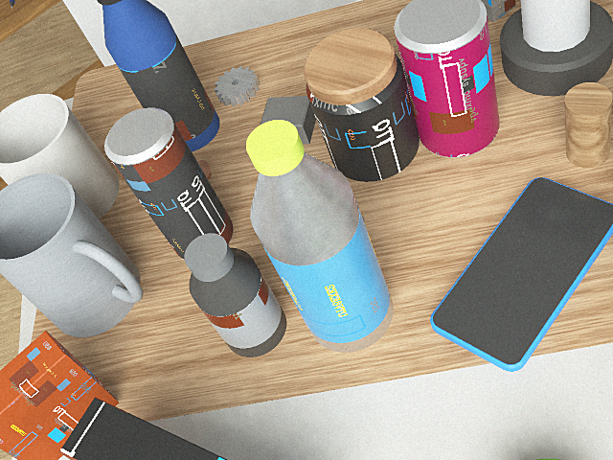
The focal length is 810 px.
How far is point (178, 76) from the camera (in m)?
0.679
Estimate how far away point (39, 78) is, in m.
2.436
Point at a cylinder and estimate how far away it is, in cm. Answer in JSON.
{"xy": [588, 125], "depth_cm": 57.5}
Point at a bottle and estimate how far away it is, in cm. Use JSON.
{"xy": [234, 296], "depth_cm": 53.6}
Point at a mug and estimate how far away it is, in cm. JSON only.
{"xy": [60, 156], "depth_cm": 66.1}
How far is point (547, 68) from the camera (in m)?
0.637
